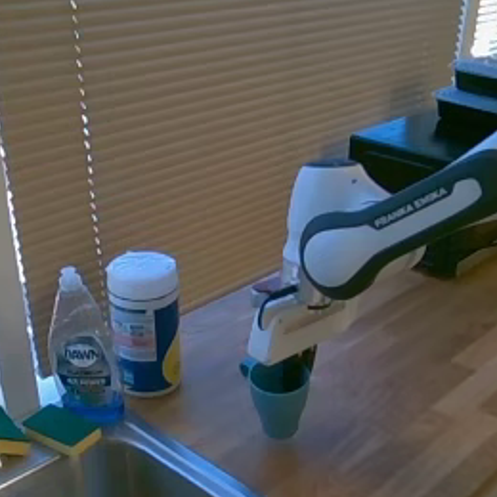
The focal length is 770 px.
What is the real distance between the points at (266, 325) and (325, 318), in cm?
11.9
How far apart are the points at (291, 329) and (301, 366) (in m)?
0.085
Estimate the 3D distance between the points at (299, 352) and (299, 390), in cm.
6.8
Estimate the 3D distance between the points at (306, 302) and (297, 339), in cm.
5.1
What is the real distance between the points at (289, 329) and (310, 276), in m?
0.145
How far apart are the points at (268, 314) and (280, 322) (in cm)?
1.8
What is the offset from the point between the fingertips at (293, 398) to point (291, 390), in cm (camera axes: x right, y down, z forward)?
-0.5, -1.2, -1.7
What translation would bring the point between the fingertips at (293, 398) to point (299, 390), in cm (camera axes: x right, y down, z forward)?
0.6, -1.2, -1.8
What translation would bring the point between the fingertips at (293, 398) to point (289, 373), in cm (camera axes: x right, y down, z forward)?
-0.9, -3.7, -3.1
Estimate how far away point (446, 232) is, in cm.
77.5
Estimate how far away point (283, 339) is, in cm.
99.5
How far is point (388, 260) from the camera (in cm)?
81.5
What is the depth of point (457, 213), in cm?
76.1
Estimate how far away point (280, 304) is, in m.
0.980
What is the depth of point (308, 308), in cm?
100.8
